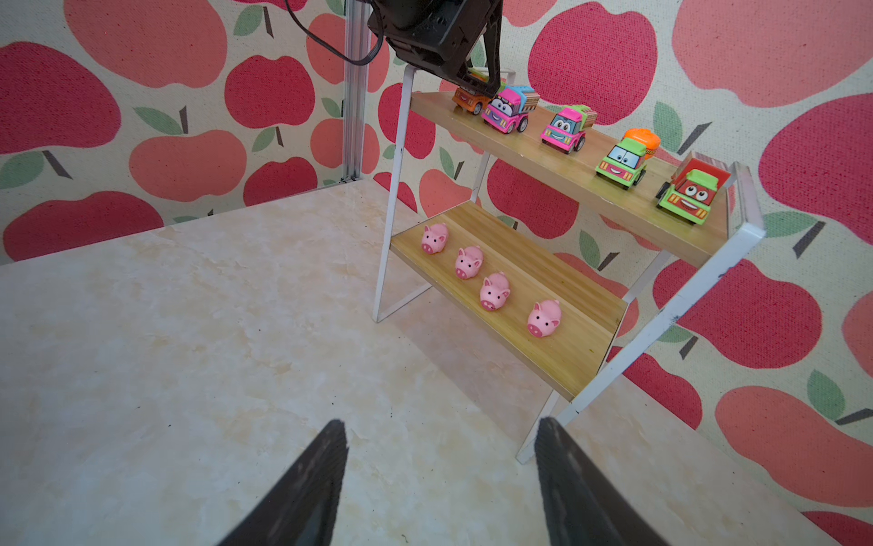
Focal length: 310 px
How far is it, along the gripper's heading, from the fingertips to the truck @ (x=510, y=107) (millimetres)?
approx. 231 millimetres
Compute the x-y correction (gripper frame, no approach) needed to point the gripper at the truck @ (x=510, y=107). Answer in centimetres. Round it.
right 6 centimetres / up 8 centimetres
